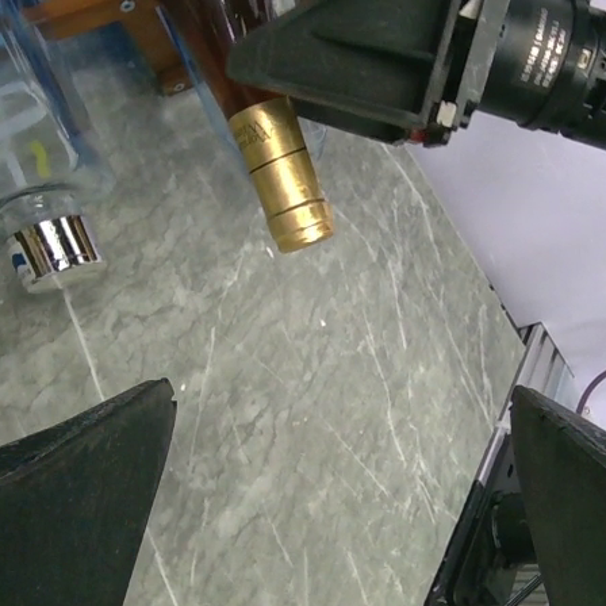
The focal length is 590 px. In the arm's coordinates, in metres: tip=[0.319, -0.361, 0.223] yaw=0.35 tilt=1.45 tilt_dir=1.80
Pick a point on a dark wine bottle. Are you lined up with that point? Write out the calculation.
Dark wine bottle: at (259, 108)
Spot straight below the gripper: (42, 508)
Error right in the image ≈ -0.006 m (measured in the arm's xy plane; from this camera angle, the point appears right of the landing spot)
Error up in the image ≈ 0.144 m
Image right, in the arm's axes = (cos(yaw), sin(yaw)) = (cos(0.35), sin(0.35)) = (0.939, 0.343)
Image up, in the arm's axes = (-sin(yaw), cos(yaw)) = (-0.343, 0.939)
Move = error right × image right + error up × image up = -0.006 × (0.939, 0.343) + 0.144 × (-0.343, 0.939) = (-0.055, 0.133) m
Target = tip + move = (0.319, -0.361) + (-0.055, 0.133) = (0.264, -0.228) m
Length of the move = √((-0.055)² + 0.133²) = 0.144 m
Lined up (within 0.02 m)? 0.144 ≥ 0.02, so no
